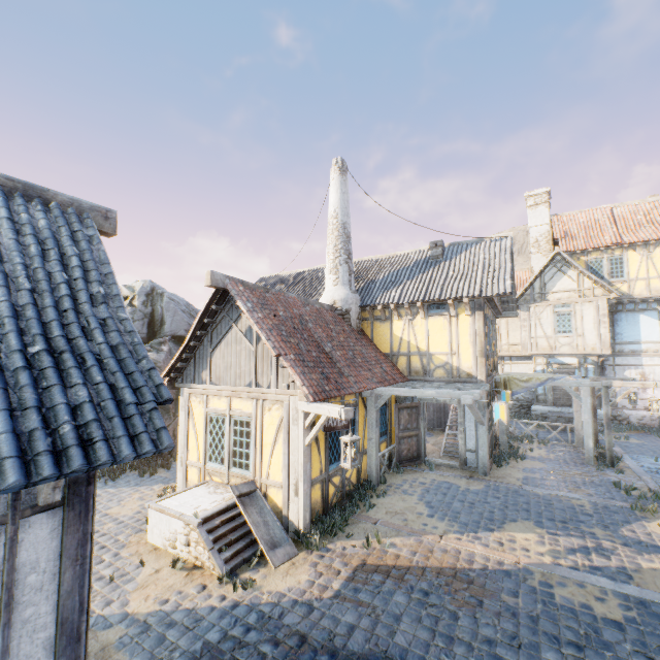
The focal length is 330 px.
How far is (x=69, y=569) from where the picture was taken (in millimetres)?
3221

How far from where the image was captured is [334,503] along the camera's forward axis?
8203mm

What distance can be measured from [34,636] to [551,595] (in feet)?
22.5

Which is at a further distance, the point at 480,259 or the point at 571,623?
the point at 480,259

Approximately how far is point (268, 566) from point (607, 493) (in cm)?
955

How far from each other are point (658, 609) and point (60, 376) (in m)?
8.61

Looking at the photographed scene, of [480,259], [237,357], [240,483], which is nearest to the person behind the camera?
[240,483]

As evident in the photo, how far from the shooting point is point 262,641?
4.47m

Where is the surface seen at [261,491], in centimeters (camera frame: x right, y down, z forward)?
(-157, 369, 754)

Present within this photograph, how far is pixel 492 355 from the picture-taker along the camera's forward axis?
13.6m

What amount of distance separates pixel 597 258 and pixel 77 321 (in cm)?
2359

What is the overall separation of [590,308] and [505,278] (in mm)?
10946

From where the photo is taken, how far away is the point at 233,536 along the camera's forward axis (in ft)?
21.0

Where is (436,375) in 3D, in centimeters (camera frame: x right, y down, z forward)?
(387, 166, 1197)

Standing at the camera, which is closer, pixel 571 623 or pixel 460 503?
pixel 571 623

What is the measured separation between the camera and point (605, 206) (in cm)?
2012

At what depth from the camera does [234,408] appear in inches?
321

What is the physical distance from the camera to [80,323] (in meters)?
3.54

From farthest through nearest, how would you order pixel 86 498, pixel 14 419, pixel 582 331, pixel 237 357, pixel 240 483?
1. pixel 582 331
2. pixel 237 357
3. pixel 240 483
4. pixel 86 498
5. pixel 14 419

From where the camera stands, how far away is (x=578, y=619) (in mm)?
4852

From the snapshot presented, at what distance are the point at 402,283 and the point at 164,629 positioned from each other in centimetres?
1197

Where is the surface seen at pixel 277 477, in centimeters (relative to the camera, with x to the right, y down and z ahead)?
(-116, 329, 735)

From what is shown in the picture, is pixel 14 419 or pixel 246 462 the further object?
pixel 246 462
